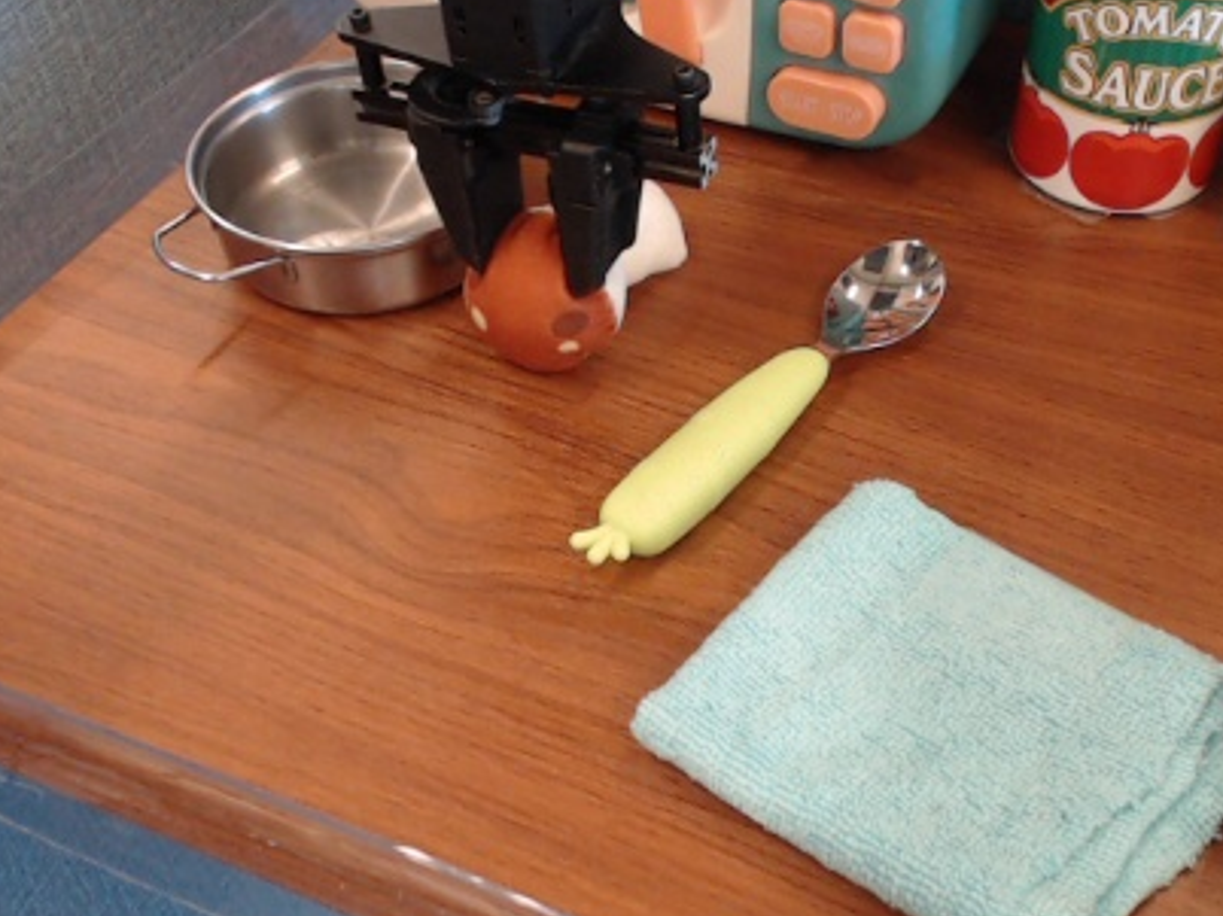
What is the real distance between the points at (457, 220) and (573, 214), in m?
0.038
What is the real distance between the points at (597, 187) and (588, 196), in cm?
0.5
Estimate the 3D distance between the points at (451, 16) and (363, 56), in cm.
4.3
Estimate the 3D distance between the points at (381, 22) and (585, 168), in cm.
6.8
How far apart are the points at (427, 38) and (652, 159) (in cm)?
6.6
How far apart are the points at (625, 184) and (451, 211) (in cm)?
5.1
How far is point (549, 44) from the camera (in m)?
0.446
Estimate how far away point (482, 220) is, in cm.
50.1
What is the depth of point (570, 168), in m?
0.463
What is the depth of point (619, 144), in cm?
46.3
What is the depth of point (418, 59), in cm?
46.5
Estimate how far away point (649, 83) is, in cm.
44.8
